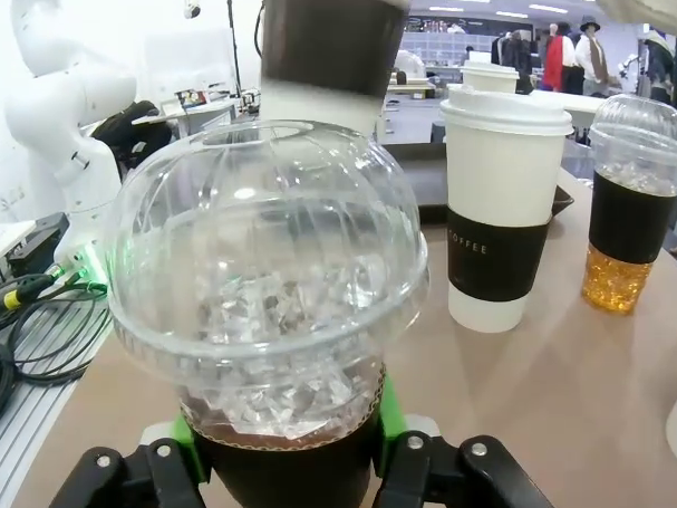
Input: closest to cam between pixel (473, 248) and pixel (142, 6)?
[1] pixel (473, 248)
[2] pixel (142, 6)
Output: 1
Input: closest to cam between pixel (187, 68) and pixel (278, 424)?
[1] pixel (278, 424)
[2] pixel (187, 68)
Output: 1
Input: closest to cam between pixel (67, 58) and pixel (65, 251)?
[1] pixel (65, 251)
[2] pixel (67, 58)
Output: 2
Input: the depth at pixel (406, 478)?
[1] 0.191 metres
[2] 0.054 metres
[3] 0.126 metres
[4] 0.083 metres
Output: 4
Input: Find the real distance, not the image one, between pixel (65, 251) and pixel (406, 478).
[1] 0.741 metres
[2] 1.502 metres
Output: 1
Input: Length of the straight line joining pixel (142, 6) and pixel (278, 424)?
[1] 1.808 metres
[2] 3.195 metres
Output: 2
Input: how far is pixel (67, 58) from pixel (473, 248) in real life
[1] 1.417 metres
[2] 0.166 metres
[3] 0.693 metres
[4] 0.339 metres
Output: 3
